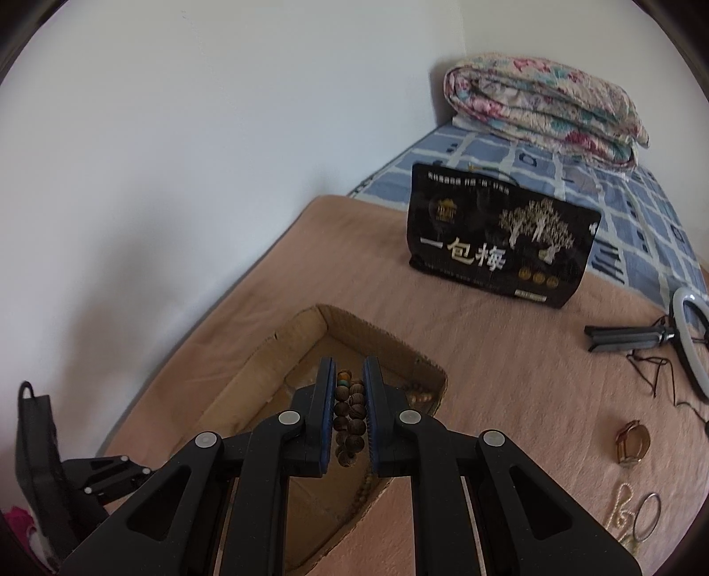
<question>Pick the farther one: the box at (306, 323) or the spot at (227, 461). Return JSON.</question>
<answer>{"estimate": "box at (306, 323)"}</answer>
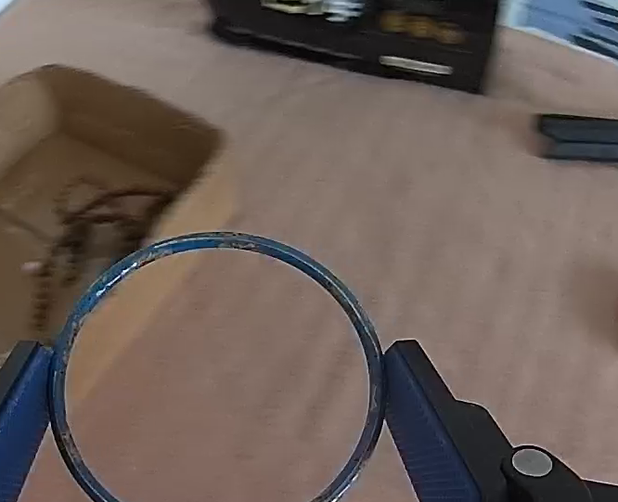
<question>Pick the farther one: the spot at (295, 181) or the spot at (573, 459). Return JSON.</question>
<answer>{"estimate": "spot at (295, 181)"}</answer>
